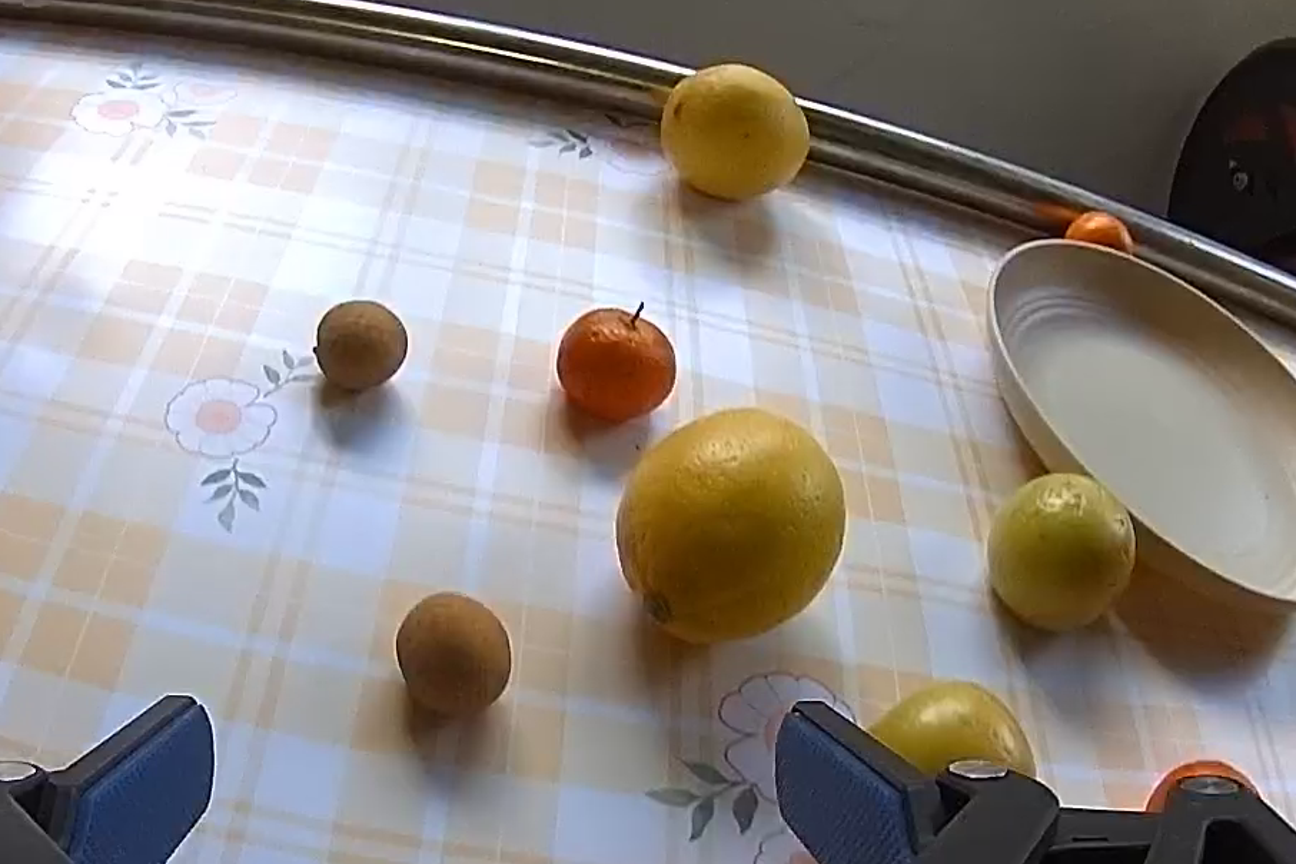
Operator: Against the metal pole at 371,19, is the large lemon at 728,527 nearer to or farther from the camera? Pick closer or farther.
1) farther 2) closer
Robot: 2
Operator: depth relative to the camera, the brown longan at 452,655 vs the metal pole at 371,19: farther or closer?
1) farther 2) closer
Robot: 2
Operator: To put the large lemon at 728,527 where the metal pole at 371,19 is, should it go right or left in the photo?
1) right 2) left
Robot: 2
